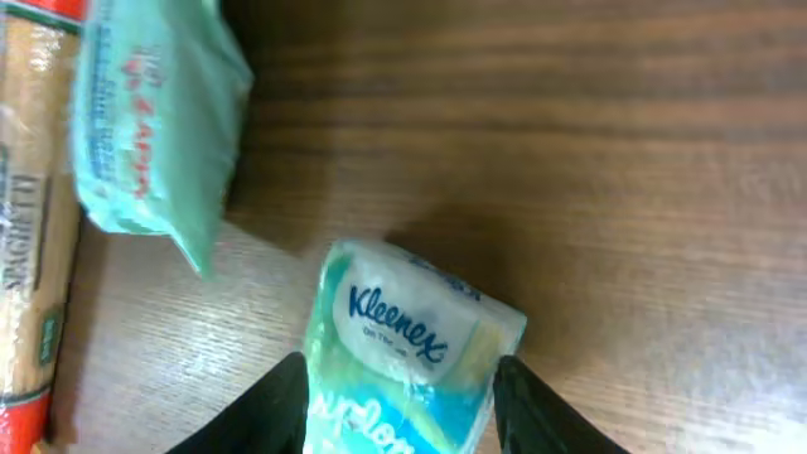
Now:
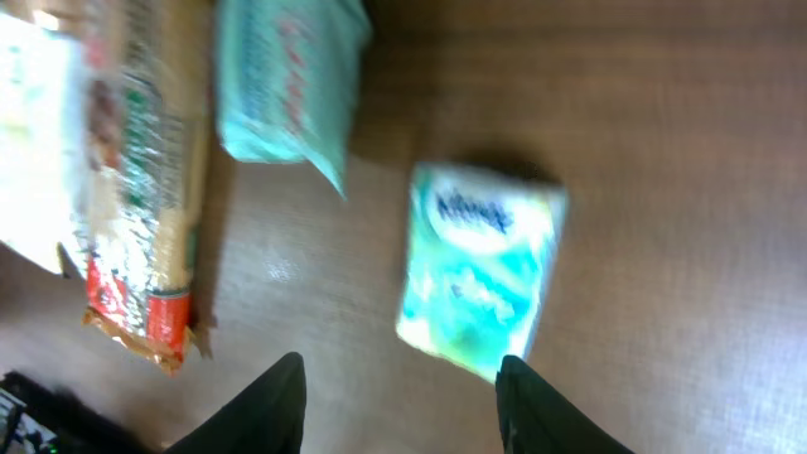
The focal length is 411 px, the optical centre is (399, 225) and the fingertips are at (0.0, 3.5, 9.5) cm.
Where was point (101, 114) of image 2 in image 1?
out of view
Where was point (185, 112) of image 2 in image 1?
[40, 170]
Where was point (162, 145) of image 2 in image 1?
[7, 211]
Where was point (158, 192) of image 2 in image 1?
[3, 270]
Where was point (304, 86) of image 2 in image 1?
[154, 139]
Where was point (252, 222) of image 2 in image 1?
[126, 308]
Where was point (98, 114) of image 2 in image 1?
out of view
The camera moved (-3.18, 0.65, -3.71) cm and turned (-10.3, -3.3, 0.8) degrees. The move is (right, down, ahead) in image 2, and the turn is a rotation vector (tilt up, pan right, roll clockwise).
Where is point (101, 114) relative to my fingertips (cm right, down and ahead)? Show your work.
Match in image 1: out of view, so can't triangulate
Estimated depth ≈ 22.5 cm
Right of the camera ≈ -16.6 cm
Down from the camera ≈ -6.2 cm
From the fingertips = (right, down, depth) - fingertips = (-16.6, -6.2, 22.5) - (0.0, 3.5, 9.5) = (-16.6, -9.7, 13.0) cm
Between the fingers? no
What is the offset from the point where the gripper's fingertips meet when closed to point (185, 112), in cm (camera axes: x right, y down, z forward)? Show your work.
Match in image 1: (40, 170)
Lens distortion: small
Corrected for the turn = (40, 170) rotated by (10.3, 3.3, -0.8) degrees = (66, 102)
Parallax in x = 66 - 185 = -119 px
Pixels from centre = 66 - 399 = -333 px
Depth = (focal length · move right - pixels from centre · move ahead) / parallax = (411 · (-3.18) - (-333) · (-3.71)) / (-119) = (-1306.98 - 1235.43) / (-119) = -2542.41 / (-119) = 21.4 cm
Right of the camera ≈ -11.3 cm
Down from the camera ≈ -5.9 cm
From the fingertips = (right, down, depth) - fingertips = (-11.3, -5.9, 21.4) - (0.0, 3.5, 9.5) = (-11.3, -9.4, 11.9) cm
Between the fingers? no
